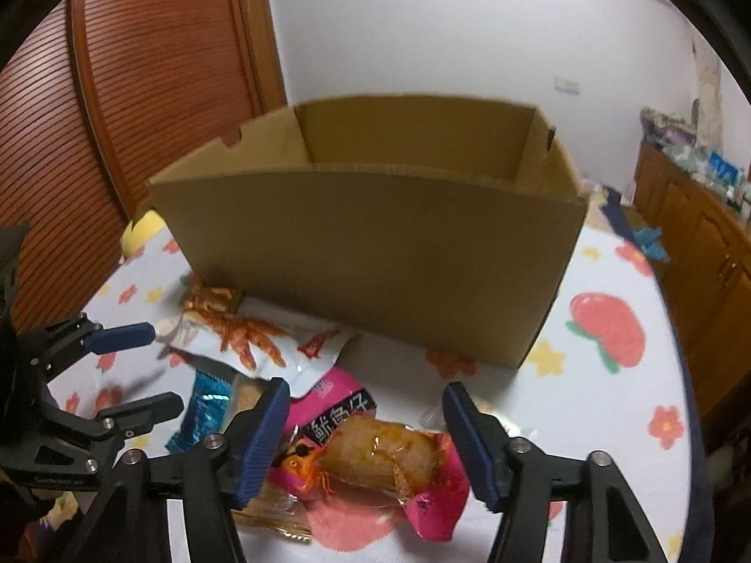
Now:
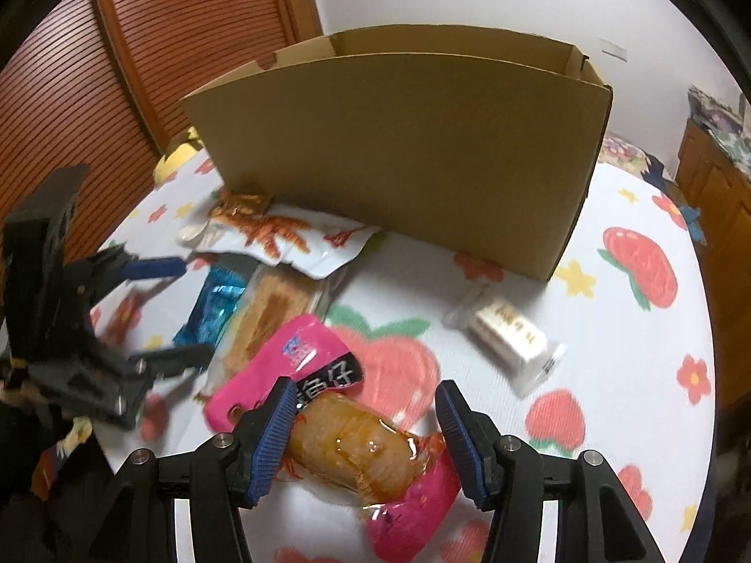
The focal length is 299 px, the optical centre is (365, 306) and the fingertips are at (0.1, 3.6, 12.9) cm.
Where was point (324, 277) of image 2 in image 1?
[302, 396]
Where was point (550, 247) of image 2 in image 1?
[522, 336]
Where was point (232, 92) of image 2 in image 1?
[200, 186]
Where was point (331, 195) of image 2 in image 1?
[302, 290]
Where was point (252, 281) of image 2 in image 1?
[233, 390]
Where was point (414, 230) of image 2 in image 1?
[387, 328]
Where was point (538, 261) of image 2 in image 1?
[509, 349]
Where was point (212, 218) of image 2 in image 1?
[184, 312]
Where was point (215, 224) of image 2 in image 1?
[188, 320]
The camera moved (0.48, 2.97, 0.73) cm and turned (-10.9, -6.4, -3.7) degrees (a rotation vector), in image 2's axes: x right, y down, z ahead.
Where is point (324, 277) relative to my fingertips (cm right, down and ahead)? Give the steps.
In image 1: (302, 396)
Lens distortion: too large to triangulate
Depth by eye ≈ 15.1 cm
Right of the camera = (x - centre x) × depth / focal length = (324 - 365) × 15.1 / 299 = -2.1 cm
Down from the camera = (y - centre y) × depth / focal length = (277 - 306) × 15.1 / 299 = -1.5 cm
Offset = (right, down, depth) - fingertips = (-2.1, -1.5, 15.1) - (0.1, 3.6, 12.9) = (-2.2, -5.1, 2.2) cm
Between the fingers? no
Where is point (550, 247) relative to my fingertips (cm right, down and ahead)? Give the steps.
In image 1: (522, 336)
Lens distortion: too large to triangulate
Depth by eye ≈ 13.4 cm
Right of the camera ≈ 9.8 cm
Down from the camera ≈ -3.1 cm
Offset = (right, down, depth) - fingertips = (9.8, -3.1, 13.4) - (0.1, 3.6, 12.9) = (9.7, -6.7, 0.5) cm
Between the fingers? no
